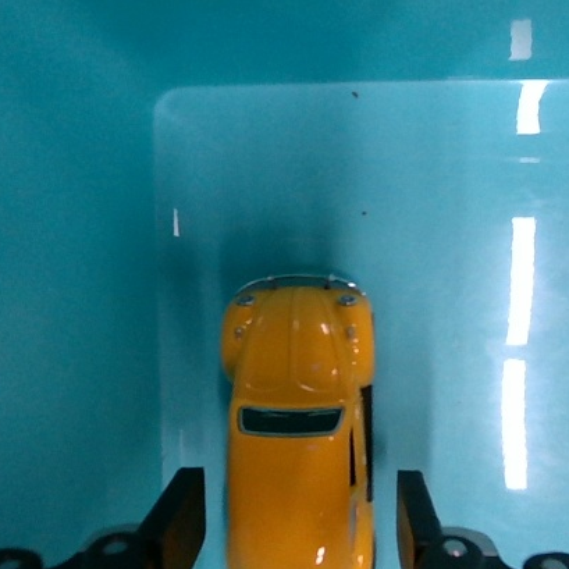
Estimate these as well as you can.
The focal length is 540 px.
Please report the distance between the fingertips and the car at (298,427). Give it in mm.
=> 35 mm.
